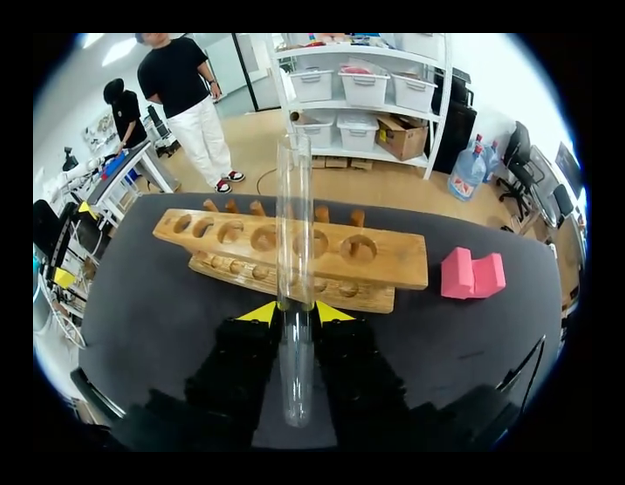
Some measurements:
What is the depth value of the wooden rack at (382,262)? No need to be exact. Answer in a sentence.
The wooden rack at (382,262) sits 0.10 metres from the camera.
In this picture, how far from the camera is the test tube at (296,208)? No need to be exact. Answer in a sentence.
In camera coordinates, the test tube at (296,208) has a depth of 0.10 metres.
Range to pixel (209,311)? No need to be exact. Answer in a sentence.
The estimated depth of pixel (209,311) from the camera is 0.18 metres.
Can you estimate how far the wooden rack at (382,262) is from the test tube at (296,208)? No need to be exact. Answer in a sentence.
Measured in 3D, the distance from the test tube at (296,208) to the wooden rack at (382,262) is 0.06 metres.
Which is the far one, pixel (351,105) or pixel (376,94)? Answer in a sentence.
Out of pixel (351,105) and pixel (376,94), the one further from the camera is pixel (351,105).
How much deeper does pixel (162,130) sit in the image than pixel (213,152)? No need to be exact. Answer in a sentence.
Pixel (162,130) is farther from the camera than pixel (213,152) by 1.04 metres.
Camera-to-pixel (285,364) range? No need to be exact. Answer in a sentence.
Pixel (285,364) sits 0.08 metres from the camera.
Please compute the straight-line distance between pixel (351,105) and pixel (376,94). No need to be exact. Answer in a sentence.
Pixel (351,105) and pixel (376,94) sit about 0.19 metres from each other.
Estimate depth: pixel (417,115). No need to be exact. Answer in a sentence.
Relative to the camera, pixel (417,115) sits at a depth of 0.83 metres.
